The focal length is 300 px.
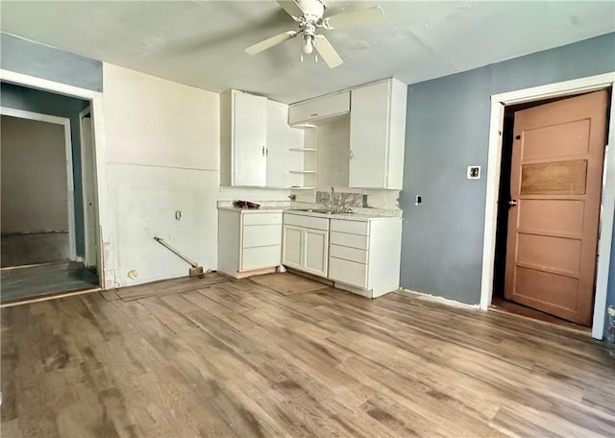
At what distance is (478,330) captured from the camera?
8.46ft

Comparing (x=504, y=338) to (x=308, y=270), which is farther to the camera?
(x=308, y=270)

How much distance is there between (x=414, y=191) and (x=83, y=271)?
4456 millimetres

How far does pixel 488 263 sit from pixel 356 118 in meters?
2.19

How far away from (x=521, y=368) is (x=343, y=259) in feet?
6.22

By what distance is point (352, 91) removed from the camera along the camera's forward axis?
3.72m

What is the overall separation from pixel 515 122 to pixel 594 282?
171 cm

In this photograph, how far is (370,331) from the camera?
2.51 meters

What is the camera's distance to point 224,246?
4.20 m

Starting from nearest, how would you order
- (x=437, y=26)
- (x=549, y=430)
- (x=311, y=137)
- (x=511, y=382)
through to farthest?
(x=549, y=430) < (x=511, y=382) < (x=437, y=26) < (x=311, y=137)

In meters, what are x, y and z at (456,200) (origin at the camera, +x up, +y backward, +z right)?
(0.20, -3.21, 1.60)

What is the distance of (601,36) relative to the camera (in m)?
2.39

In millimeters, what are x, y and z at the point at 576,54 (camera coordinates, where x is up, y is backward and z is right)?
(1380, -2508, 2249)

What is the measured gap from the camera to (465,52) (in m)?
2.72

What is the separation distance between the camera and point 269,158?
4465 millimetres

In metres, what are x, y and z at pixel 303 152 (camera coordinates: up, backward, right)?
(1.10, -4.92, -0.07)

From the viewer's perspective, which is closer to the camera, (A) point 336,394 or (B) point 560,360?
(A) point 336,394

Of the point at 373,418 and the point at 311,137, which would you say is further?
the point at 311,137

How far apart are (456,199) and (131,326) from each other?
11.0 feet

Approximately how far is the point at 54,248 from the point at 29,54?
3.86 metres

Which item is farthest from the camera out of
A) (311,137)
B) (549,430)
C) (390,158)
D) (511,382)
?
(311,137)

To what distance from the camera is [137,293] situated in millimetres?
3303

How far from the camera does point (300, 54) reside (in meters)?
2.87
